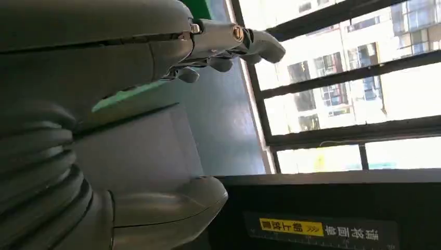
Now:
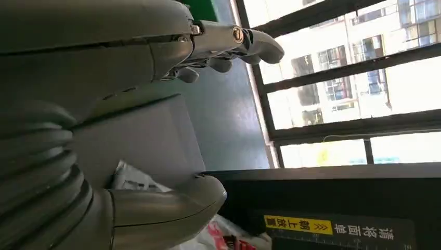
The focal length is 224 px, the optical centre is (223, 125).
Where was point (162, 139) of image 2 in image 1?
[162, 145]
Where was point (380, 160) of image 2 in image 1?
[376, 166]
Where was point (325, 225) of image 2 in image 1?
[317, 227]
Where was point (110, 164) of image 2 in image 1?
[111, 169]
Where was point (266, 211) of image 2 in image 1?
[261, 214]
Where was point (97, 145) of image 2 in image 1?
[101, 151]
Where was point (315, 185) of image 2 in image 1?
[307, 189]
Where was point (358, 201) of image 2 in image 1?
[347, 204]
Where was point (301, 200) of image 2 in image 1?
[294, 203]
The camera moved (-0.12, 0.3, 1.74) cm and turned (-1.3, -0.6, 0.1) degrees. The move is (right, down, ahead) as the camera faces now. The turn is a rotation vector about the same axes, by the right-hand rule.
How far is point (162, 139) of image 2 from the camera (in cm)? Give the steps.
Same point in image 1: (162, 145)
Lens distortion: small
Corrected for the turn = (162, 145) rotated by (1.3, 0.6, -0.1) degrees = (165, 140)
Disparity in x = 165 − 162 = 3 px, too small to triangulate
Estimated depth ≈ 33.9 cm
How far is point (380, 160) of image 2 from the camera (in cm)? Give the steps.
Same point in image 1: (376, 166)
Lens distortion: small
Corrected for the turn = (376, 166) rotated by (1.3, 0.6, -0.1) degrees = (379, 161)
Disparity in x = 379 − 380 = -1 px, too small to triangulate
Estimated depth ≈ 203.6 cm
